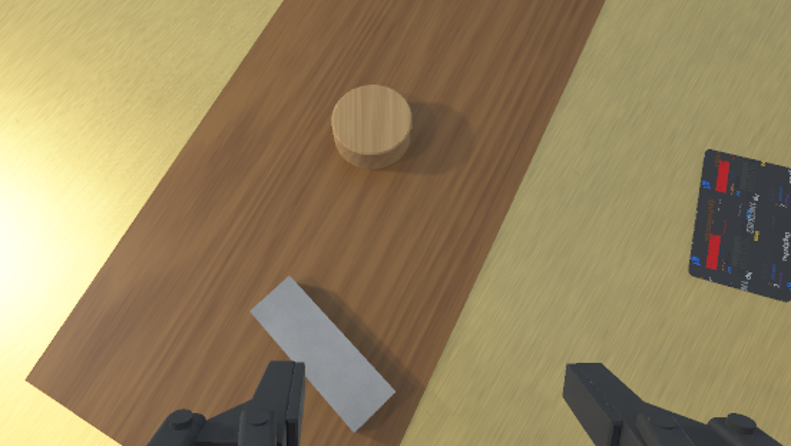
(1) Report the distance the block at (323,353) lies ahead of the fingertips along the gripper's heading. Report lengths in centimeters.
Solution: That'd be 15.0cm.
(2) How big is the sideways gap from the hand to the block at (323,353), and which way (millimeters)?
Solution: Roughly 33mm to the left.
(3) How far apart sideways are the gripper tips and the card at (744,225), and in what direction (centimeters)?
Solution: 21.7cm to the right or so.
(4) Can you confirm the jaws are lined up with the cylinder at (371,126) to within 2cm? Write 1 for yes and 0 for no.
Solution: 0
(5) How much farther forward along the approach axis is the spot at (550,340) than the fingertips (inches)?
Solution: Something like 6.4in.
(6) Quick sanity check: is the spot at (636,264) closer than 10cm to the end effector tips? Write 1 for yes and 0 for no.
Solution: 0
